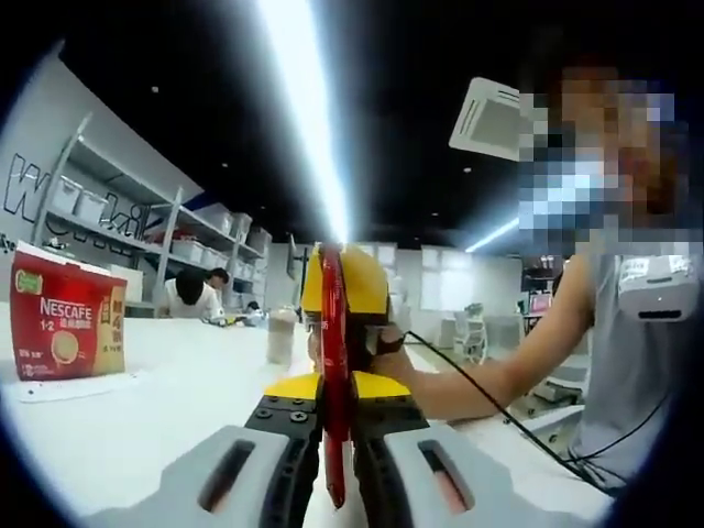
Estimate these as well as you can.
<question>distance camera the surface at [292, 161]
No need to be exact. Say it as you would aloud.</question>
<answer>Two hundred sixty-one centimetres.</answer>
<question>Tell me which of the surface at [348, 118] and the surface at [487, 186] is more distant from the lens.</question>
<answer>The surface at [487, 186].</answer>
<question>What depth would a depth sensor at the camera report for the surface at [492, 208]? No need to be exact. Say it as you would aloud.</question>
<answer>Three hundred thirteen centimetres.</answer>
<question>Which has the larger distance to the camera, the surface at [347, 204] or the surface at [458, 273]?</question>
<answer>The surface at [458, 273].</answer>
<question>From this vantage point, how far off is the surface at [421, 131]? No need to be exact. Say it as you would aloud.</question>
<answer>One hundred ninety-three centimetres.</answer>
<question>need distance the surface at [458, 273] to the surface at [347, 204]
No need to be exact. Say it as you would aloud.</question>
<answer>Two hundred eighty-three centimetres.</answer>
